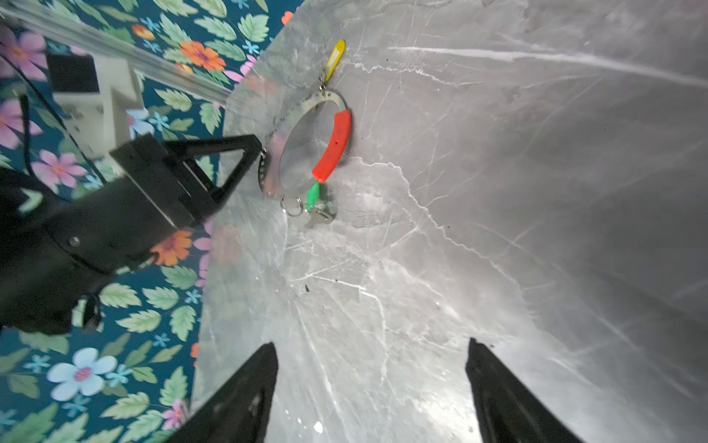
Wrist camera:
If I'm looking through this camera, how far away is pixel (545,309) (metres)? Number only. Answer: 0.128
Tell me the distance between pixel (496,425) and pixel (297,102). Use metres. Number only. Answer: 0.380
Checking: how far is pixel (297,102) from my camera right now (metres)? Number only. Answer: 0.356
Which sits further from the lens, pixel (515,50) or pixel (309,251)? Answer: pixel (309,251)
How far does the camera sit from pixel (540,121) (metres)? Number only. Answer: 0.140
If I'm looking through this camera, how far away is pixel (574,308) (metres)? Number only. Answer: 0.120
What is the depth value of pixel (496,425) (metres)? Number only. Answer: 0.060
